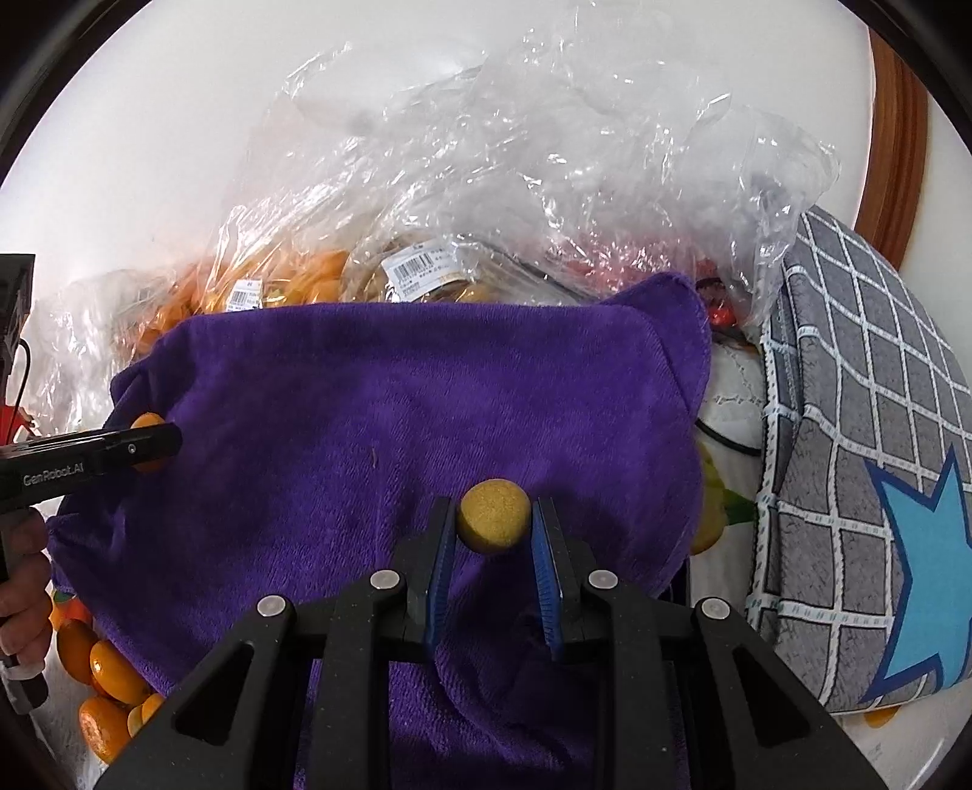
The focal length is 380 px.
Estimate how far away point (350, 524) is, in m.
0.140
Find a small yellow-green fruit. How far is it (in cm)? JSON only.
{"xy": [494, 508], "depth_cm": 11.5}
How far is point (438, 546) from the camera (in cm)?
9.1
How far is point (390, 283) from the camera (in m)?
0.212
